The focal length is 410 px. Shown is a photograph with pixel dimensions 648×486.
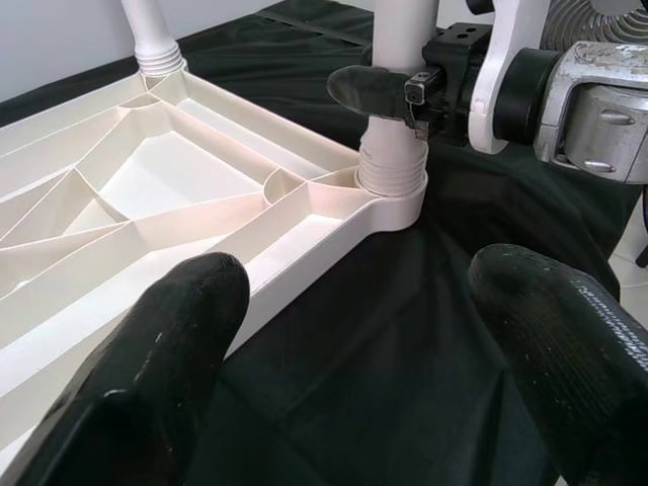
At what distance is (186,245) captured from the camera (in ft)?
0.871

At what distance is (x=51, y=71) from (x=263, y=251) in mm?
380

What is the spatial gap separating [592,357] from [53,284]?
0.829 ft

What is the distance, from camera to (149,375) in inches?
2.32

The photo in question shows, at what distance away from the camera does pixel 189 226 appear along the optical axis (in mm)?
269

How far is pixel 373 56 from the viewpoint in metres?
0.236

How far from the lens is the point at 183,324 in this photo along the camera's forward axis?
0.223 feet

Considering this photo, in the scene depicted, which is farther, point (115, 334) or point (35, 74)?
point (35, 74)

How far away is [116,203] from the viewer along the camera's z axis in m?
0.289

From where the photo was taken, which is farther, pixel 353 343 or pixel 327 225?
pixel 327 225

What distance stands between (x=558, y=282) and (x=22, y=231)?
30.3 cm

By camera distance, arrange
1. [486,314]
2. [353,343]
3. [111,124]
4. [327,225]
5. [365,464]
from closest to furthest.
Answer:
[486,314] < [365,464] < [353,343] < [327,225] < [111,124]

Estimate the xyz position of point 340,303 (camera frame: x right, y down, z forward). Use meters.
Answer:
(0.007, 0.035, 0.230)

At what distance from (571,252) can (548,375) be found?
216mm

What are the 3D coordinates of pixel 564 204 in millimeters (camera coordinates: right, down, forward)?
(162, -25, 280)

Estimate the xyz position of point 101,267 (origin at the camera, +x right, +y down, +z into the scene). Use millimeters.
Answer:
(-133, 16, 241)

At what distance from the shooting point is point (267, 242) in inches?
10.52

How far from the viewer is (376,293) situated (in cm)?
23.4

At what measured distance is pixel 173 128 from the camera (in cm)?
35.5

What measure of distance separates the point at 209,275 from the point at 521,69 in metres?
0.164

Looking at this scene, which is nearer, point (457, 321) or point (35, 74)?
point (457, 321)

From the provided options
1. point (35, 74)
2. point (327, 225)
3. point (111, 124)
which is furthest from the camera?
point (35, 74)

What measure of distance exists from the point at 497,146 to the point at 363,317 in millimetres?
110
